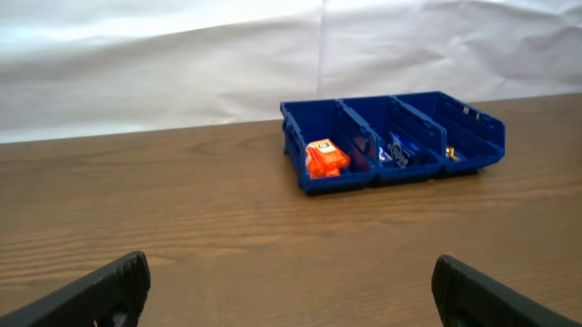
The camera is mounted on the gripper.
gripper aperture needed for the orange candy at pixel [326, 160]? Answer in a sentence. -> That'd be about 5.7 centimeters.
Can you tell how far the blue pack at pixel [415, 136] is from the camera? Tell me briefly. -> Somewhere near 45.2 centimeters.
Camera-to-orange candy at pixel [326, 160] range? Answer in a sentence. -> The orange candy at pixel [326, 160] sits about 40.8 centimeters away.
